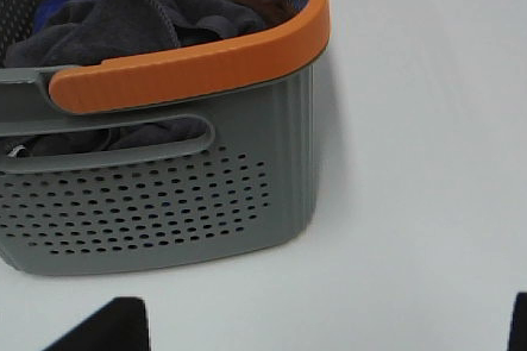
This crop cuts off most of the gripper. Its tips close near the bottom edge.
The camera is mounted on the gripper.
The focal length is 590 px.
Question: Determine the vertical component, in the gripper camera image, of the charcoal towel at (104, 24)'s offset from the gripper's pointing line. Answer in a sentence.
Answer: The TCP, moving up or down in the tool frame to center on the charcoal towel at (104, 24), needs to go 0.027 metres up.

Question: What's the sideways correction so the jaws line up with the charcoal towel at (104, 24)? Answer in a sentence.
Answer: I need to move sideways to line up with the charcoal towel at (104, 24), and the move is 0.158 metres to the left.

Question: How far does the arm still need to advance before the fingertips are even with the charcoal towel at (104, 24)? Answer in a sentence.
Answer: The axial distance from the jaws to the charcoal towel at (104, 24) is 0.346 metres.

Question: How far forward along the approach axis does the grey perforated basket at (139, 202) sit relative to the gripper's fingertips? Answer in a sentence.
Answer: The axial distance from the jaws to the grey perforated basket at (139, 202) is 0.234 metres.

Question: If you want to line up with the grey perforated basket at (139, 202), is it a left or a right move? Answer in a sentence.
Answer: Relative to the gripper, the grey perforated basket at (139, 202) is on the left.

